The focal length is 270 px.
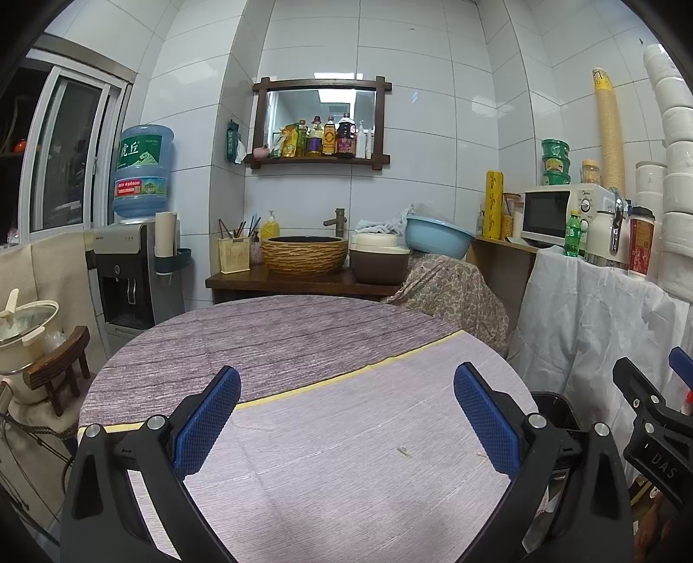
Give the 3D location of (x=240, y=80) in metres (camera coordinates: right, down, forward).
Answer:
(-0.545, -1.068, 0.956)

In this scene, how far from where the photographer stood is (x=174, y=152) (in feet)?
2.915

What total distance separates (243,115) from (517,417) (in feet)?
5.135

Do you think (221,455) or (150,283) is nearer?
(221,455)

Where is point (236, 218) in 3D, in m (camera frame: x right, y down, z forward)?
(-0.579, -0.379, 1.267)

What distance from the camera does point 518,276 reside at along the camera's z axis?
3.769ft

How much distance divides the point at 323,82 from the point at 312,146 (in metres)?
0.415

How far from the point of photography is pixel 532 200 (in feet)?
3.046

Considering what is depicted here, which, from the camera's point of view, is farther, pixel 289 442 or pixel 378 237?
pixel 378 237

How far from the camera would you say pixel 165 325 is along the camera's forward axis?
0.522 metres

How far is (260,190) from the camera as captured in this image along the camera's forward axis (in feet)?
4.390

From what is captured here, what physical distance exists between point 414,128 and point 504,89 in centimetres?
68.3

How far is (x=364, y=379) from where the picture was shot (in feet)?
1.345

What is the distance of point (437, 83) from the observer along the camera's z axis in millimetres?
1163

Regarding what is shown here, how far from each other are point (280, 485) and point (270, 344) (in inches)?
12.50

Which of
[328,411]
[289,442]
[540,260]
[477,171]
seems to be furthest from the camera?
[477,171]

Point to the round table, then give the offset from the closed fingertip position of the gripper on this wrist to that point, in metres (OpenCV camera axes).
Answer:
(303, 477), offset (-0.045, 0.157, 0.093)

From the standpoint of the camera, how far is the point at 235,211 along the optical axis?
1.253 metres
